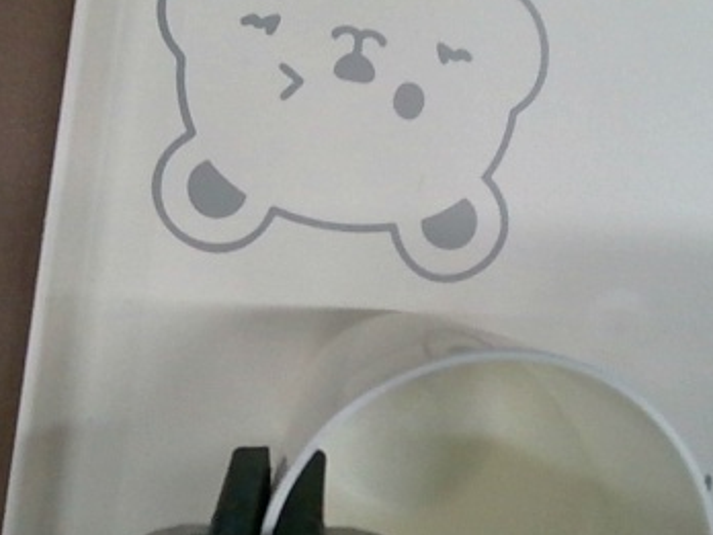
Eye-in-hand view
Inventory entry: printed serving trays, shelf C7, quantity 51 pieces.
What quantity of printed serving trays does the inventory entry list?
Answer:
51 pieces
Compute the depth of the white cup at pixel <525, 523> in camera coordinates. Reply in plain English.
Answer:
The camera is 8.0in from the white cup at pixel <525, 523>.
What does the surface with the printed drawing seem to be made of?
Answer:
It seems to be made of smooth, pale plastic.
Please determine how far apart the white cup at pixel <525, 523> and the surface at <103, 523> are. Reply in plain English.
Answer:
Roughly 4.2in.
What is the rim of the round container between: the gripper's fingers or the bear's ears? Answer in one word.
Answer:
Fingers
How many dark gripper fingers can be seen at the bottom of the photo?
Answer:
There are two dark gripper fingers.
